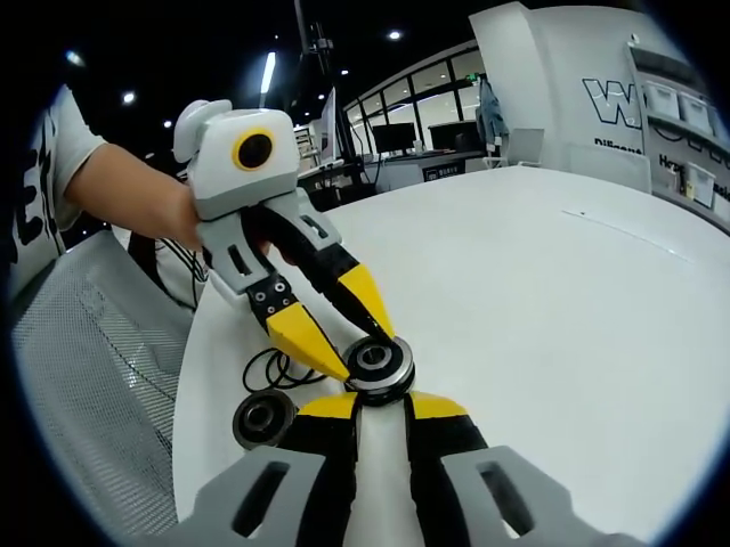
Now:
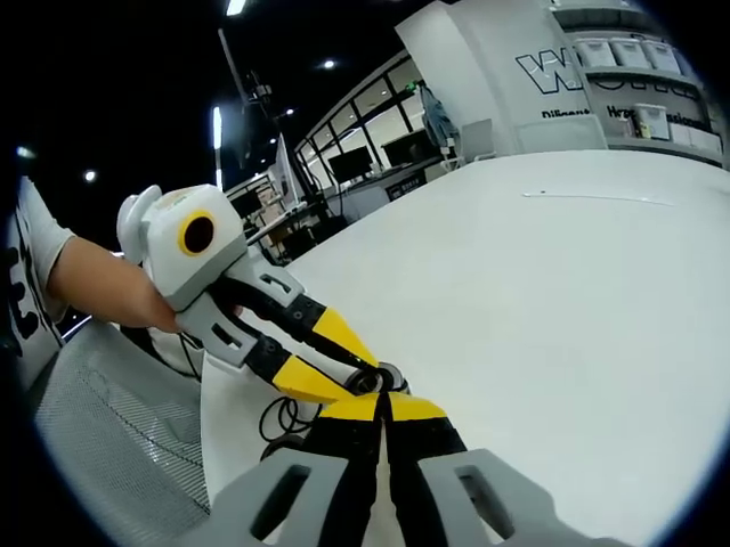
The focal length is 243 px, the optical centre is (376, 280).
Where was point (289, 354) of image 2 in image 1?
[295, 301]
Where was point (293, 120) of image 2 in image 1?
[346, 81]
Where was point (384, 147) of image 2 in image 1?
[431, 129]
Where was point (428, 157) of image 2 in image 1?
[472, 150]
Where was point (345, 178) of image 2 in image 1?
[384, 148]
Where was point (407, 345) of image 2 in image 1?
[421, 324]
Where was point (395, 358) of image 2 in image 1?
[409, 333]
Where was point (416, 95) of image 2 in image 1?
[475, 86]
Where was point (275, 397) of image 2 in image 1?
[267, 345]
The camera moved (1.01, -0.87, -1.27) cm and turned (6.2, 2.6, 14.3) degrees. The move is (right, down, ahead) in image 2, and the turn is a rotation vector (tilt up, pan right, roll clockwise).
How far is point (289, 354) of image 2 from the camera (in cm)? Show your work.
Match in image 1: (295, 301)
Lens distortion: too large to triangulate
Depth ≈ 13.1 cm
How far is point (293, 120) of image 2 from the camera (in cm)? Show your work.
Match in image 1: (346, 81)
Lens distortion: too large to triangulate
Depth ≈ 370.1 cm
